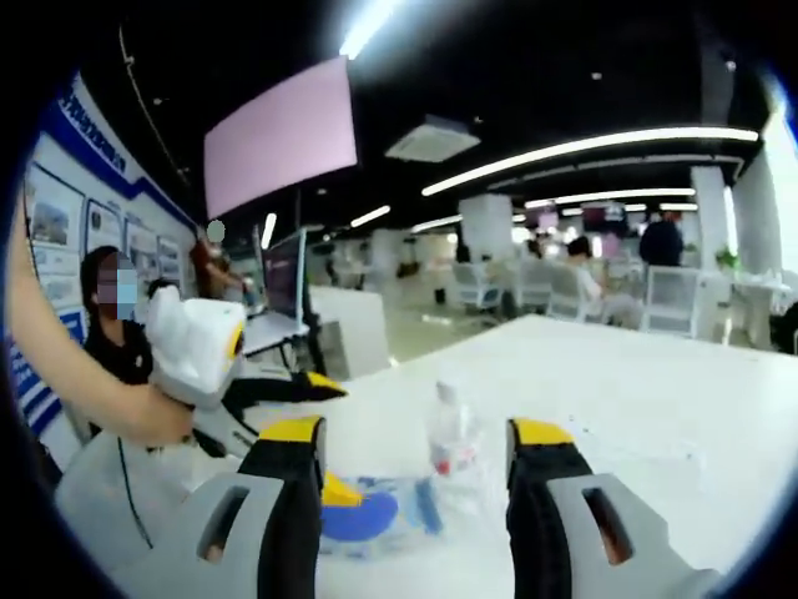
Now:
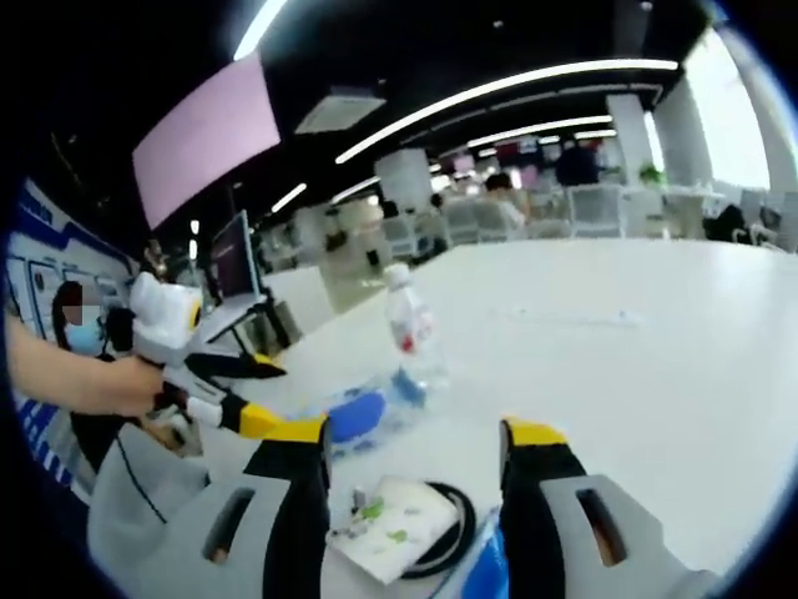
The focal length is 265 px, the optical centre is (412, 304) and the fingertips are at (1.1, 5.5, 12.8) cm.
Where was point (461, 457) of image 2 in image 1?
out of view
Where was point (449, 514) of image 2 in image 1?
out of view
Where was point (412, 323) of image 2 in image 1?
[452, 451]
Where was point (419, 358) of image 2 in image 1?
[452, 481]
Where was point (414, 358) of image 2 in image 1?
[446, 480]
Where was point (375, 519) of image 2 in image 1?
out of view
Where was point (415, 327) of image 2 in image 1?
[456, 456]
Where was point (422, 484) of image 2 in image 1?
out of view
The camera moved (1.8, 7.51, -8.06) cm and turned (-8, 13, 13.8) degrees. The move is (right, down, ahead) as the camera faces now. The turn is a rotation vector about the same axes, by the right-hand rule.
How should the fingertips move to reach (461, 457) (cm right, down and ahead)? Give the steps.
In image 1: out of view, so can't triangulate
Depth by eye ≈ 24.4 cm
Right of the camera ≈ 5.3 cm
Down from the camera ≈ 16.2 cm
Offset = (right, down, depth) − fingertips = (5.3, 16.2, 24.4) − (1.1, 5.5, 12.8) = (4.2, 10.7, 11.6) cm
If I closed now, would that point be between the fingertips? no
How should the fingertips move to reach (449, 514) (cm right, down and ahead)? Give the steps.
In image 1: out of view, so can't triangulate
Depth by eye ≈ 15.2 cm
Right of the camera ≈ 2.8 cm
Down from the camera ≈ 15.9 cm
Offset = (right, down, depth) − fingertips = (2.8, 15.9, 15.2) − (1.1, 5.5, 12.8) = (1.7, 10.4, 2.4) cm
If I closed now, would that point be between the fingertips? no
